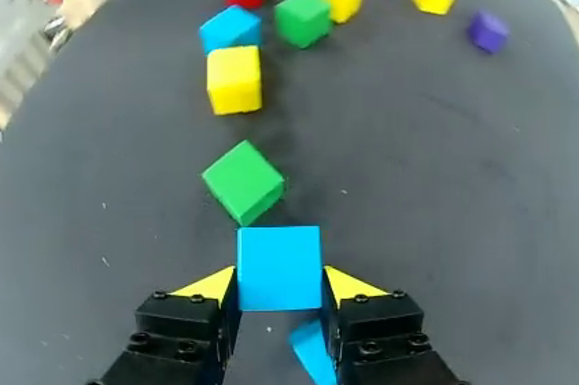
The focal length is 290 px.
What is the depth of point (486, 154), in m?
0.188
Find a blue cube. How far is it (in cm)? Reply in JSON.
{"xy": [279, 258], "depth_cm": 10.5}
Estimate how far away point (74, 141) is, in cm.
17.7
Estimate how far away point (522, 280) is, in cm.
15.0
